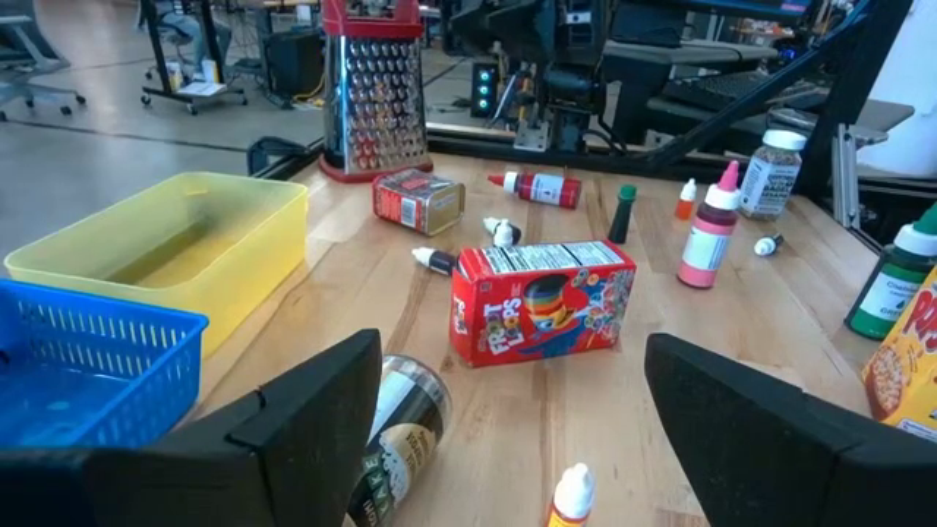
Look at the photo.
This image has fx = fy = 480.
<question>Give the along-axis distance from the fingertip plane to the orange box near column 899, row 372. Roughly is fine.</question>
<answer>15 centimeters.</answer>
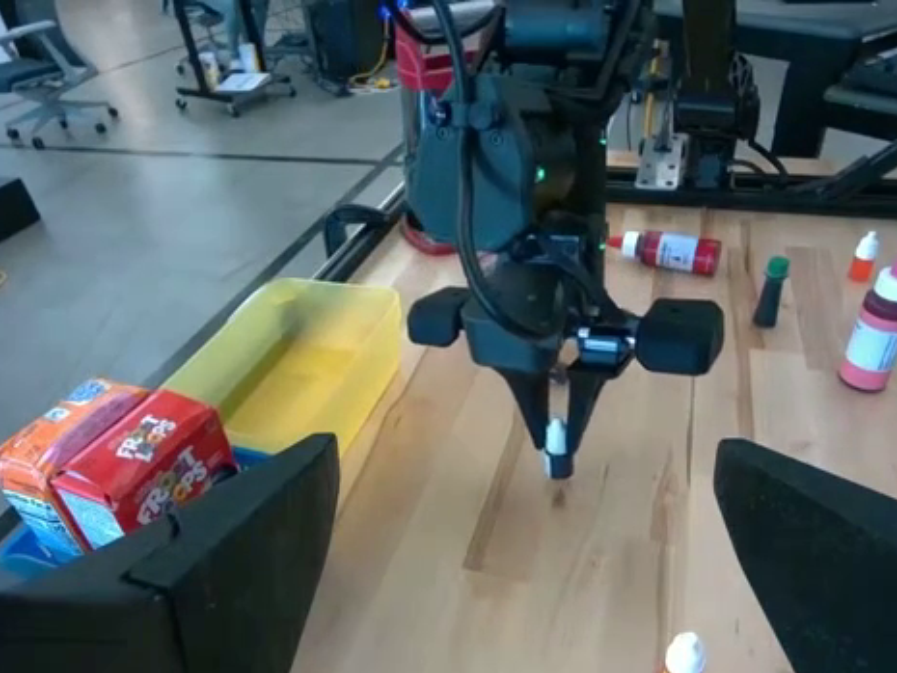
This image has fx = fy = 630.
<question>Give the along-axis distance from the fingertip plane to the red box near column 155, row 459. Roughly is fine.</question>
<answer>17 centimeters.</answer>
